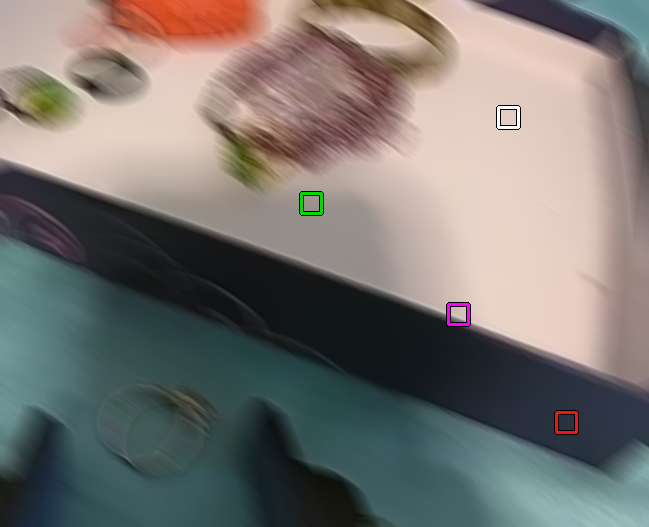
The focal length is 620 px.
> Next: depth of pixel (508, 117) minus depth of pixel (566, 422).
~9.5 cm
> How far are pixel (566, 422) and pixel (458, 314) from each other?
~4.3 cm
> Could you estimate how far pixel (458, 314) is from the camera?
~15.6 cm
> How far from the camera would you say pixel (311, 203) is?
~17.4 cm
